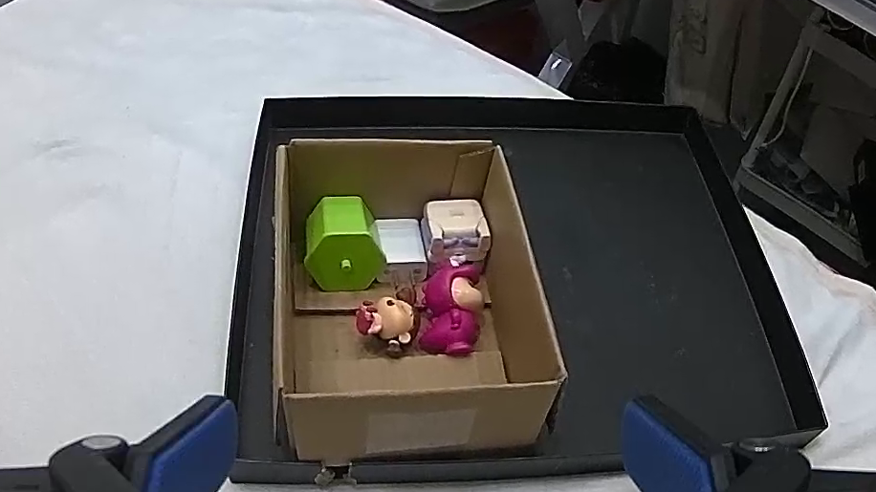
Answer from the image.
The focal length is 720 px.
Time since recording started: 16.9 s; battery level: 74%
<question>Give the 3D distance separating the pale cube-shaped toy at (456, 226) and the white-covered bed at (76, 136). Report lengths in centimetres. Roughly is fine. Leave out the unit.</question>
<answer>39</answer>
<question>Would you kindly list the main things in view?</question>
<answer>There is a black tray on a white cloth, a cardboard box holding a green hexagonal object, two pale block-like objects and some small toy figures, and two blue-padded gripper fingers.</answer>
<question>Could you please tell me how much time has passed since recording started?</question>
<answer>16.9 s</answer>
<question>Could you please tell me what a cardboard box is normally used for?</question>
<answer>It is normally used for storing or carrying things.</answer>
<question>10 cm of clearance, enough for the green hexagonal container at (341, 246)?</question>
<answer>yes</answer>
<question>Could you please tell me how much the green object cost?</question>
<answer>I'm sorry, but the photo can't show what it cost, so I can't tell.</answer>
